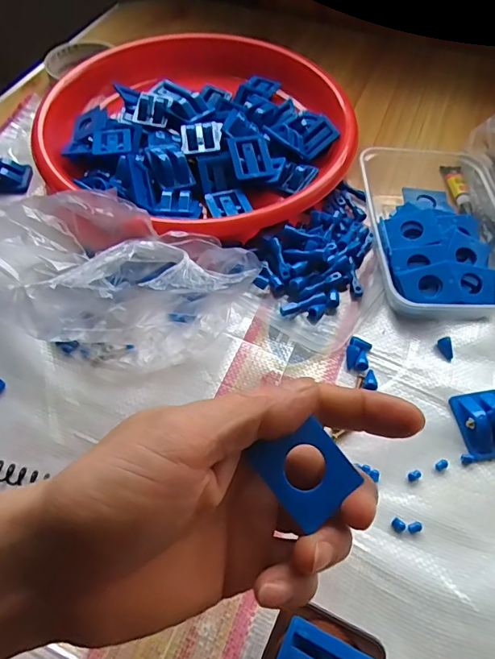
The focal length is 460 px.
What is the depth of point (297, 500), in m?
0.182
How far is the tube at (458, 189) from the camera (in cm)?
43.4
